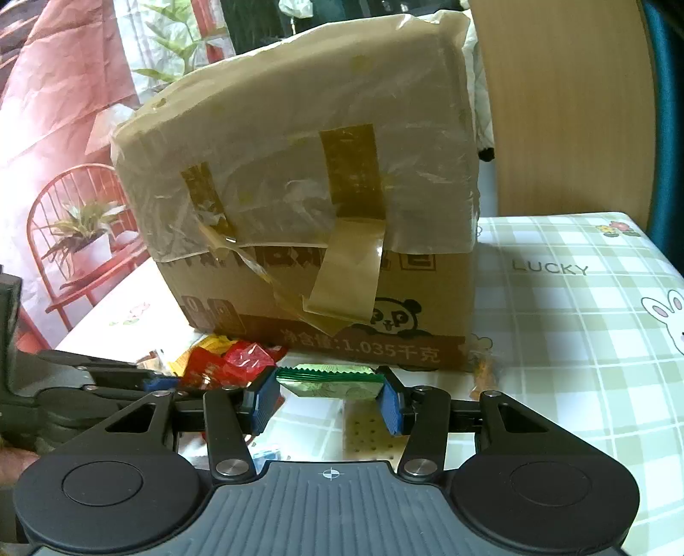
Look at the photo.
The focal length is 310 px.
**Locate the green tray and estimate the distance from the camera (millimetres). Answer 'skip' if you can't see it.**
skip

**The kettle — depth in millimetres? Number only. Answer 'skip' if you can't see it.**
skip

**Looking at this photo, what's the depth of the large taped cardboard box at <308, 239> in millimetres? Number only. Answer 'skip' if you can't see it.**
196

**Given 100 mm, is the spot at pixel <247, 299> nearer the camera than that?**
Nope.

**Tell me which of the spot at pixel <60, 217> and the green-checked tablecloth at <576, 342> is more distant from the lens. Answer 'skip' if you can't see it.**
spot at pixel <60, 217>

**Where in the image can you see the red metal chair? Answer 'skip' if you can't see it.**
<107, 273>

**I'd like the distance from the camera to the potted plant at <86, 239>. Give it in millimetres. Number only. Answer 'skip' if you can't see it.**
792

